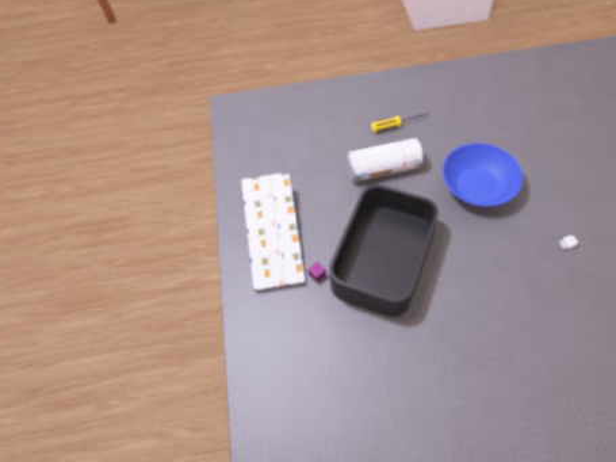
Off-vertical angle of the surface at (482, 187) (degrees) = 90
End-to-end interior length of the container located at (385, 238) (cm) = 19
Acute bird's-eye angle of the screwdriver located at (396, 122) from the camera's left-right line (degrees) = 16
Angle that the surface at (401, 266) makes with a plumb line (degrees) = 90
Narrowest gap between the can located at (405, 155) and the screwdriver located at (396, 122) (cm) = 6
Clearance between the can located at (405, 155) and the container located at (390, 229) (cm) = 5
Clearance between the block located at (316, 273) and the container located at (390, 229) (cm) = 1
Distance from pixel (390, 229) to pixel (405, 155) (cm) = 14
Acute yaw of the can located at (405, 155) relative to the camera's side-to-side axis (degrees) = 12
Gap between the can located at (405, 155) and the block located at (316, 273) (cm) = 18
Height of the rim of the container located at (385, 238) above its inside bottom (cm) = 5
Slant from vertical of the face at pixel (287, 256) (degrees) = 78
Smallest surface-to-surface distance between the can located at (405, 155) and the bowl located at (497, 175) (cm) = 4
